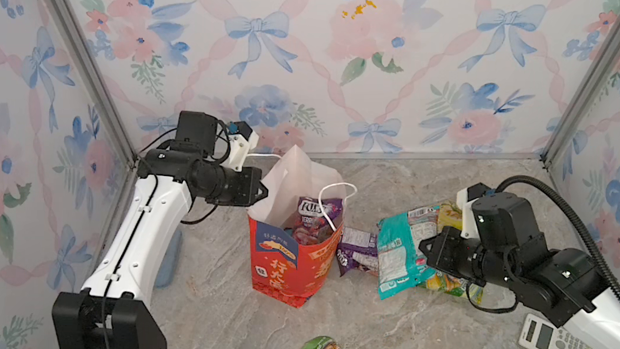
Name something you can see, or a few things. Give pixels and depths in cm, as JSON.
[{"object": "white calculator", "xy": [529, 336], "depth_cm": 89.2}]
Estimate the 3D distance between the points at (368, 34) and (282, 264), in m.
0.553
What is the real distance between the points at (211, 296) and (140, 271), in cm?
49.5
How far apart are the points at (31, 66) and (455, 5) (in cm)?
87.2
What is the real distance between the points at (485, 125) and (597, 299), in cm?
80.2
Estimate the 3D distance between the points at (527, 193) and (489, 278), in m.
0.660
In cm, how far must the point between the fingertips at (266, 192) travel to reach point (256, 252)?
11.6
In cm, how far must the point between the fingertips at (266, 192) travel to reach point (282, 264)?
14.2
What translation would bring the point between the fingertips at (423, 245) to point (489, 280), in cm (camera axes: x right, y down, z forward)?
5.3, 3.2, -15.3
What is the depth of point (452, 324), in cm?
92.6
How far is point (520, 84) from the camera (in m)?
1.093
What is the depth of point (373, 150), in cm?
126.9
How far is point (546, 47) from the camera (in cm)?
102.3
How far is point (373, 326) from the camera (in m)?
0.921
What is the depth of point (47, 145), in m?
0.900
